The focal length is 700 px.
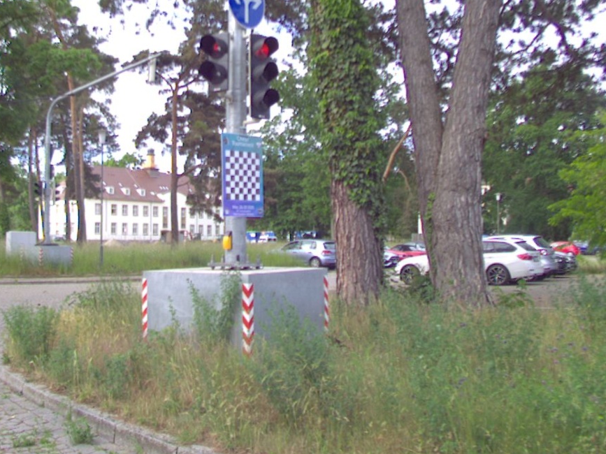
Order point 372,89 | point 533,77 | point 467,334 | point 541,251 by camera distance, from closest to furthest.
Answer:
1. point 467,334
2. point 372,89
3. point 533,77
4. point 541,251

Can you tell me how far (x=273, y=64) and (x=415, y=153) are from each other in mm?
4029

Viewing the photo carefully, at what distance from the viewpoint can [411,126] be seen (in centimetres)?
1069

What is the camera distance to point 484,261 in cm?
1007

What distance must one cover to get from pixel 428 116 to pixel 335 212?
1992 millimetres

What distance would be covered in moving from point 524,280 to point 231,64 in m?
5.63

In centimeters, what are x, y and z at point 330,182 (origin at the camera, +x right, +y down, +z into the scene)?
(37, -62, 1011)

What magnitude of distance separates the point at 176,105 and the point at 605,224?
22725 mm

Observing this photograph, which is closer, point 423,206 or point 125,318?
point 125,318

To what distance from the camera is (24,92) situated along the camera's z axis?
36.7 m

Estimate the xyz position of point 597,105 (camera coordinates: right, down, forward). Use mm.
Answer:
(6000, -2463, 15408)

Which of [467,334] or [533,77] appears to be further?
[533,77]

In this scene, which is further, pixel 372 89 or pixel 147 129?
pixel 147 129

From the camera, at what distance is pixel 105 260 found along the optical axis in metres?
26.4

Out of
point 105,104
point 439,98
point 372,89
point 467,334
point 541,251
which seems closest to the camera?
point 467,334

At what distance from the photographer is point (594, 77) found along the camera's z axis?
14.9m

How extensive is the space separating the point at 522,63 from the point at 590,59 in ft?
4.44

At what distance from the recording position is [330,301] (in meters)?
7.49

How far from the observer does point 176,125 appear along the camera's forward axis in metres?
40.2

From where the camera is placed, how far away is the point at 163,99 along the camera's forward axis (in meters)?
40.9

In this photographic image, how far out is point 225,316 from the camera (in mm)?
6384

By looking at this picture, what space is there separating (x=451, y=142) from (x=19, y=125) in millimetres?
29947

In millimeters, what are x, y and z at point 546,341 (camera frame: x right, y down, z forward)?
(2351, 1088, 7278)
